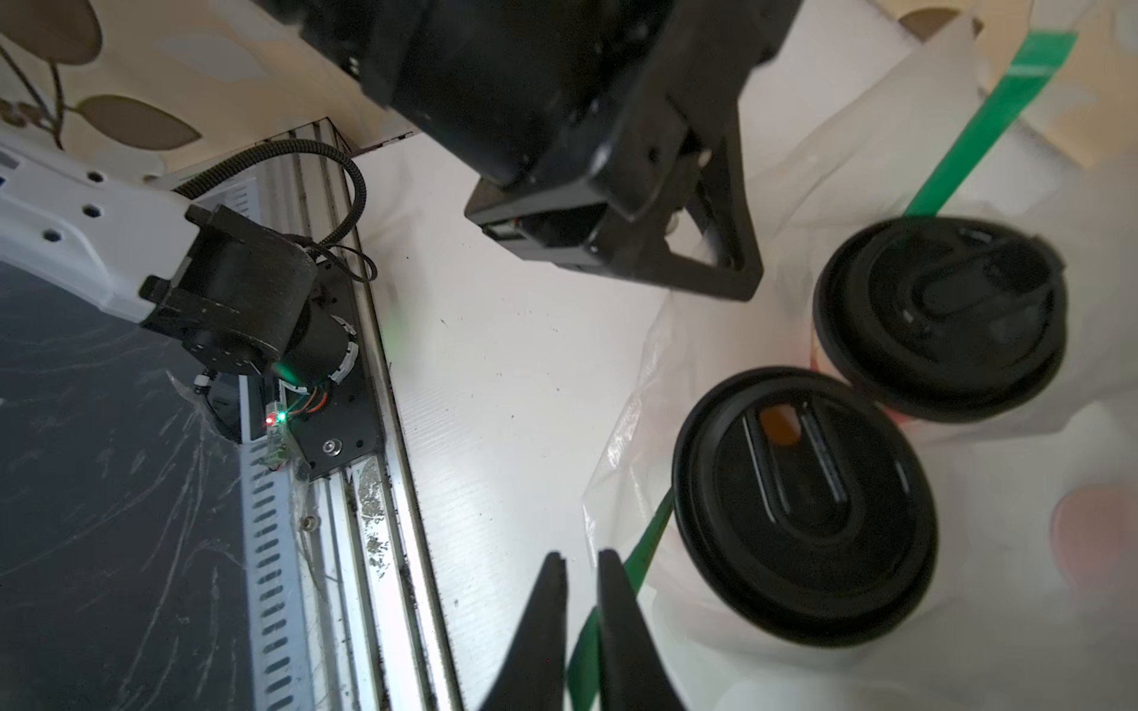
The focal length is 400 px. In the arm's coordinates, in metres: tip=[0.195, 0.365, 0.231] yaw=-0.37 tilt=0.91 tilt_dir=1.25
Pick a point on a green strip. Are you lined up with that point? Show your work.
Green strip: at (1045, 50)
Going straight down, the gripper lands at: (597, 560)
Offset right in the image: about 0.162 m
Offset up in the image: about 0.155 m
Image right, in the arm's axes = (cos(yaw), sin(yaw)) = (cos(-0.37), sin(-0.37)) = (0.932, -0.362)
Image up, in the arm's axes = (-sin(yaw), cos(yaw)) = (0.362, 0.932)
Move = offset right * image right + offset up * image up = 0.162 * (0.932, -0.362) + 0.155 * (0.362, 0.932) = (0.207, 0.086) m
Target = tip + move = (0.195, 0.365) + (0.207, 0.086) = (0.402, 0.451) m
Length of the move = sqrt(0.207^2 + 0.086^2) = 0.224 m
Lined up (within 0.02 m)? 0.224 >= 0.02, so no
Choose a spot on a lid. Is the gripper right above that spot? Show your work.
Lid: at (804, 499)
Going straight down, the gripper lands at: (597, 560)
Offset right in the image: about 0.074 m
Offset up in the image: about 0.021 m
Image right, in the arm's axes = (cos(yaw), sin(yaw)) = (cos(-0.37), sin(-0.37)) = (0.932, -0.362)
Image up, in the arm's axes = (-sin(yaw), cos(yaw)) = (0.362, 0.932)
Move = offset right * image right + offset up * image up = 0.074 * (0.932, -0.362) + 0.021 * (0.362, 0.932) = (0.077, -0.007) m
Target = tip + move = (0.195, 0.365) + (0.077, -0.007) = (0.272, 0.358) m
Length of the move = sqrt(0.077^2 + (-0.007)^2) = 0.077 m
Lined up (within 0.02 m)? 0.077 >= 0.02, so no
